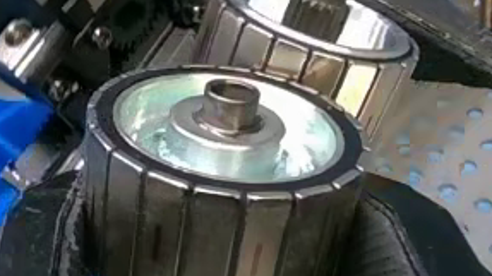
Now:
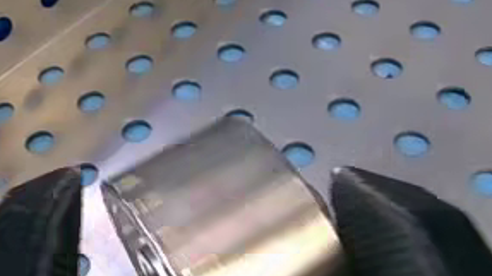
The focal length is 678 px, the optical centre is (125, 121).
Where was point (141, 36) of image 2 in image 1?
hidden
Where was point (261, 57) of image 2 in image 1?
hidden
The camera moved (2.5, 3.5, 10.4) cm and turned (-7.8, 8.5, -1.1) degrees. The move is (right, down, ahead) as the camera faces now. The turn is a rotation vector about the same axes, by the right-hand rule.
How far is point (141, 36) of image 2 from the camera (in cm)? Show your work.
In image 1: hidden, so can't triangulate
Estimated depth ≈ 16.5 cm
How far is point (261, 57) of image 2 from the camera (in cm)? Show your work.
In image 1: hidden, so can't triangulate
Estimated depth ≈ 15.4 cm
